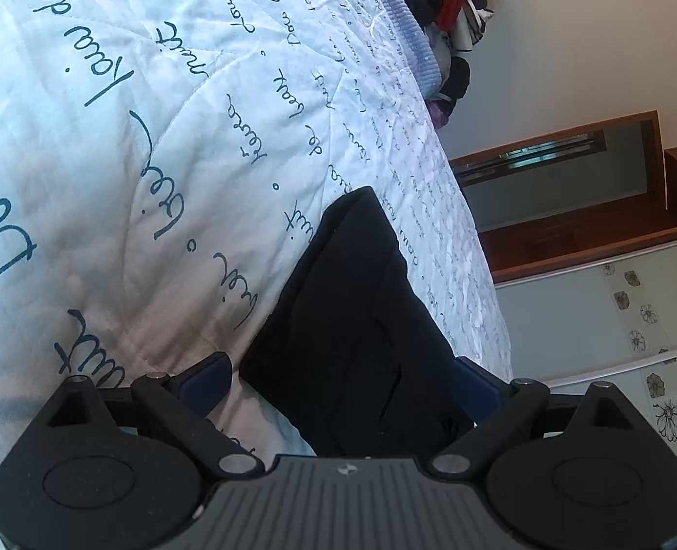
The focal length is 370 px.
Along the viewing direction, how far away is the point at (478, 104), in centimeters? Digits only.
231.3

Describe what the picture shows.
A gripper is held over a piece of black fabric lying on a pale bedspread printed with cursive writing, with a pile of clothes, a brown wooden shelf and flower-decorated panels in the background.

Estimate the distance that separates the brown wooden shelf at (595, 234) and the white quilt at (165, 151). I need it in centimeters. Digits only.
290.8

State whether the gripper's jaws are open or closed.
The gripper's jaws are open.

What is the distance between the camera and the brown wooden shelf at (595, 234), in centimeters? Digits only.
223.0

